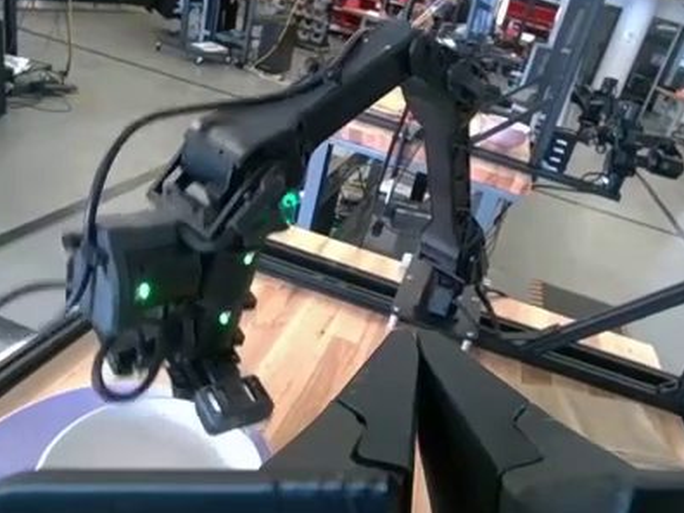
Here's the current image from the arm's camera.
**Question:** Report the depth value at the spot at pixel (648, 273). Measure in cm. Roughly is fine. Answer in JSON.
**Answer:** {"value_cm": 336}

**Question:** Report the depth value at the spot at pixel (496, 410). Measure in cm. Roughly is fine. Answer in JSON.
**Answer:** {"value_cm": 7}

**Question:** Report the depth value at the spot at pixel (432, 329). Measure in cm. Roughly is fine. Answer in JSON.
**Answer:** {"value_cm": 77}

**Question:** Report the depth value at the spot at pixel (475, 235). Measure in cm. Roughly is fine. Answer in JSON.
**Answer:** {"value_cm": 74}

